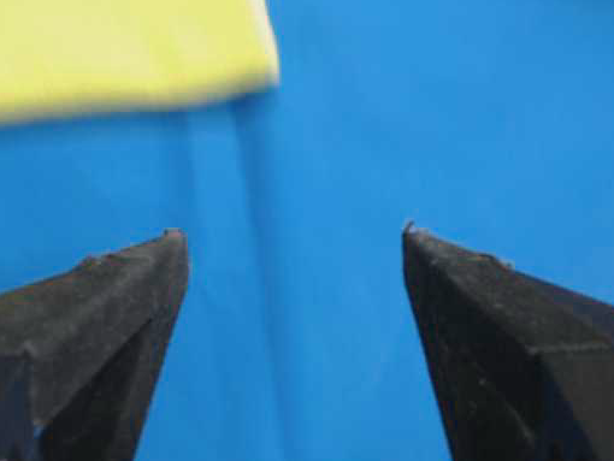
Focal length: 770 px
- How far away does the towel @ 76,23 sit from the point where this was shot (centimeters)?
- About 28.2 centimeters.
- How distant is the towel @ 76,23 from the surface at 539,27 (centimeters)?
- About 19.0 centimeters.
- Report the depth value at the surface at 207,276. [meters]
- About 0.288 meters.
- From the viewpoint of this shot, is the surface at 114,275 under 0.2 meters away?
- Yes.
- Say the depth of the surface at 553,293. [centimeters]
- About 10.6 centimeters.
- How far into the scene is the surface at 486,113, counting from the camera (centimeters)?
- About 31.7 centimeters.
